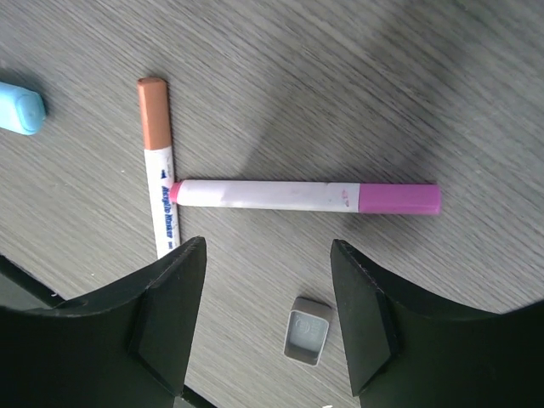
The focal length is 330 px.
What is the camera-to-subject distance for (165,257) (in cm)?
11.2

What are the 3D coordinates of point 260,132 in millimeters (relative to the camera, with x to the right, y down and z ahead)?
(-6, -31, 144)

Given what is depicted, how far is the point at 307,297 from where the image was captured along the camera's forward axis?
0.606 ft

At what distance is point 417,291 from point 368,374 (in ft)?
0.09

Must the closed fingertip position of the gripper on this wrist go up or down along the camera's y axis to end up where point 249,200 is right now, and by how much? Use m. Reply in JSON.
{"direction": "up", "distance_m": 0.020}

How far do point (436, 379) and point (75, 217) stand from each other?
0.737 feet

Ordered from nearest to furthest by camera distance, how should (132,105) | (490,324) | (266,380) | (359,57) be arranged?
(490,324), (359,57), (132,105), (266,380)

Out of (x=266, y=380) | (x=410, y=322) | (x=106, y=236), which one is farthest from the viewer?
(x=266, y=380)

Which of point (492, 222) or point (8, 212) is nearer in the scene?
point (492, 222)

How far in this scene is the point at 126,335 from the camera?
69mm

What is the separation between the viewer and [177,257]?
0.369 feet

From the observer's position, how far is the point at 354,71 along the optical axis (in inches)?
4.74

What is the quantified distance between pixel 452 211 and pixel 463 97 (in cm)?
4.5

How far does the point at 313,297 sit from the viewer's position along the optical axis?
18.4 centimetres

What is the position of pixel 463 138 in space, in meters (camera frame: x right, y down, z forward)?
(0.069, -0.024, 0.120)

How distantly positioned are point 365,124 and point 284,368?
175 millimetres

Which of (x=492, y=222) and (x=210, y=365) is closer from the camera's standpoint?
(x=492, y=222)

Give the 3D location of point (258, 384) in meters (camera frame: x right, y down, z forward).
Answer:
(-0.011, 0.134, 0.245)

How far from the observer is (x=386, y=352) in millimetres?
76

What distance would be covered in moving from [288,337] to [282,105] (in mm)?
139

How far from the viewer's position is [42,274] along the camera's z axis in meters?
0.27

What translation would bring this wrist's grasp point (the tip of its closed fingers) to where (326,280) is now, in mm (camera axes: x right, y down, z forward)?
(31, 22, 25)

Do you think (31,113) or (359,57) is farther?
(31,113)

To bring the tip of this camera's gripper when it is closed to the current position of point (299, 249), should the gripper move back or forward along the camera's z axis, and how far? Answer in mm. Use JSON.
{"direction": "forward", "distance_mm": 20}

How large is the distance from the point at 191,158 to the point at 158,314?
0.304 ft

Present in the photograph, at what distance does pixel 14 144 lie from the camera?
7.87 inches

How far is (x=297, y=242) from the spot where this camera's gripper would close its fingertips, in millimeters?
24
